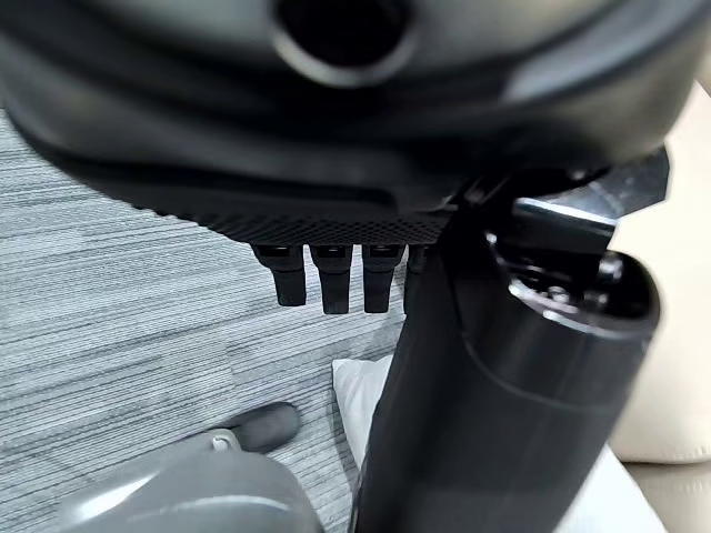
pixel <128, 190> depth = 61 mm
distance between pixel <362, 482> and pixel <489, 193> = 93 mm
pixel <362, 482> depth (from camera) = 105 mm
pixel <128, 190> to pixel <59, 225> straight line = 723 mm
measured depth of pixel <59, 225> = 581 mm
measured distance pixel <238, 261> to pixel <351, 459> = 425 mm
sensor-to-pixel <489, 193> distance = 66 mm
